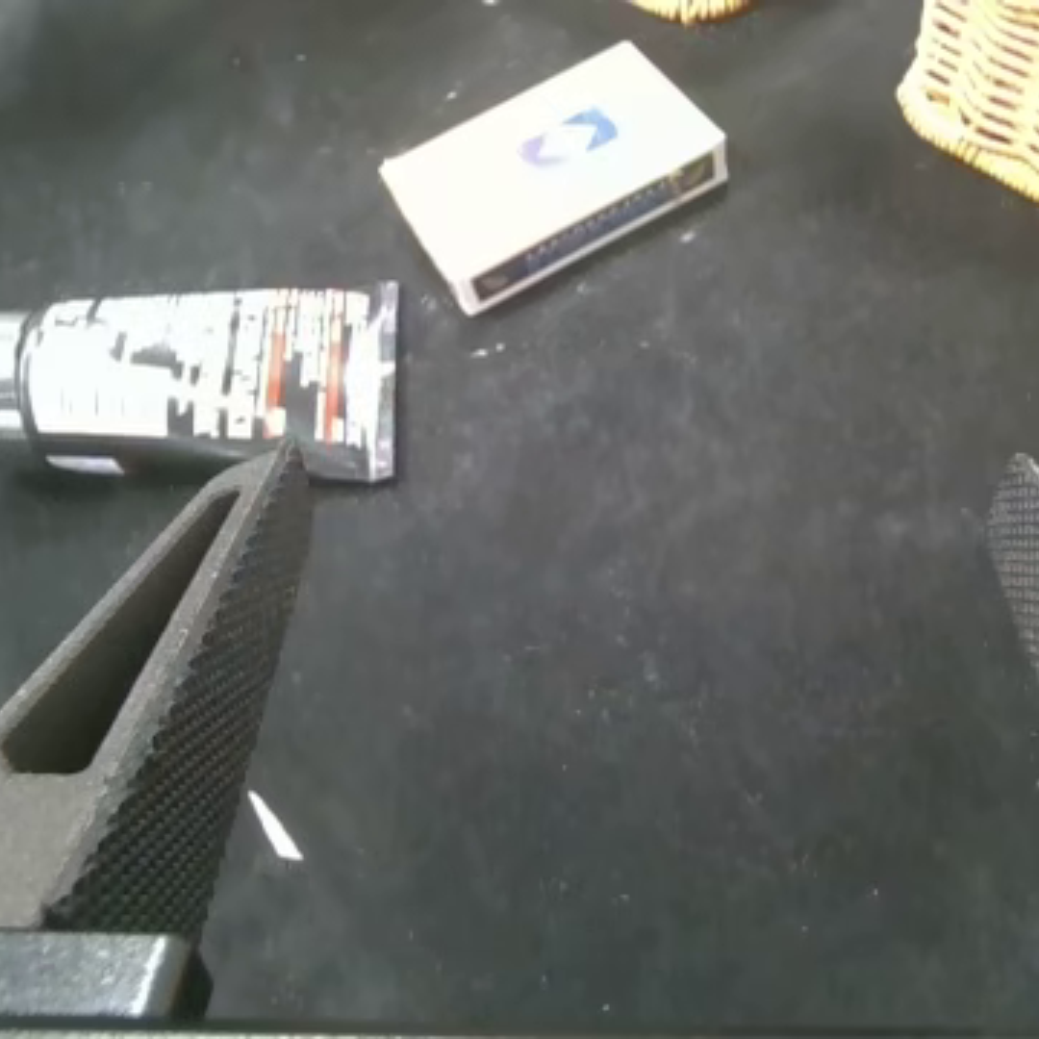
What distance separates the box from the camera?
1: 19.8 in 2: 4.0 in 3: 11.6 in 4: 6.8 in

3: 11.6 in

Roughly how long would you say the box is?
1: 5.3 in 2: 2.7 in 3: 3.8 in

3: 3.8 in

